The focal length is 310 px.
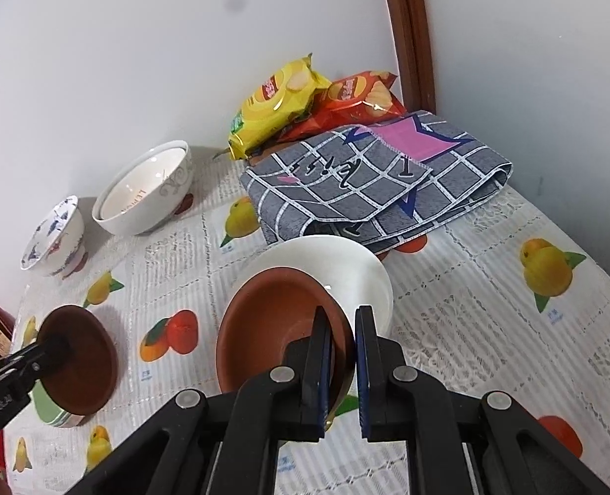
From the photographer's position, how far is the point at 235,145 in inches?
17.50

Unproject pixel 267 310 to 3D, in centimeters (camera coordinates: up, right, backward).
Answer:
(-2.6, -1.6, -12.6)

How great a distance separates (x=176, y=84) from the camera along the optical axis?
45.0cm

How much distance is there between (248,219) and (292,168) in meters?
0.083

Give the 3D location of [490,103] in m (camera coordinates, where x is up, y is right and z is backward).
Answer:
(0.239, 0.301, -0.395)

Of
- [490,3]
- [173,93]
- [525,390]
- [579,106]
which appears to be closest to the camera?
[525,390]

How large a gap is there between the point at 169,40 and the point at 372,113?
1.211 ft

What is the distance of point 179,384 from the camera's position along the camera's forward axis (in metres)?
0.253

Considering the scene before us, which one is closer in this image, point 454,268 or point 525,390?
point 525,390

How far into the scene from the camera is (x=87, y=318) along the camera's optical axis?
15.5 cm

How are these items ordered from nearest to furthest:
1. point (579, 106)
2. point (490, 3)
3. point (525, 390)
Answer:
1. point (525, 390)
2. point (579, 106)
3. point (490, 3)

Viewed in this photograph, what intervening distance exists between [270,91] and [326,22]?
0.193m

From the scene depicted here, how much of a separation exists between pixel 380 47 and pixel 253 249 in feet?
1.553

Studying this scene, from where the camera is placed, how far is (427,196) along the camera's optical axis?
28.6 cm

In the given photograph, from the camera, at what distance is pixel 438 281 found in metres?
0.246

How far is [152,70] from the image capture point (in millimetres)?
418

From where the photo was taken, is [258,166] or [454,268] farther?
[258,166]

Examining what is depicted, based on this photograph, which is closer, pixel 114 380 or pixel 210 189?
pixel 114 380

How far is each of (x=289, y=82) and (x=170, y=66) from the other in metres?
0.232

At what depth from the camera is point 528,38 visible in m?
0.249

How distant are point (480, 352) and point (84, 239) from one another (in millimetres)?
673

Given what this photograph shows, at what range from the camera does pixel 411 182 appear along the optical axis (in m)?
0.294

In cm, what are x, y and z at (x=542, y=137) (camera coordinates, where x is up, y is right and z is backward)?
(16.1, 33.9, -32.1)
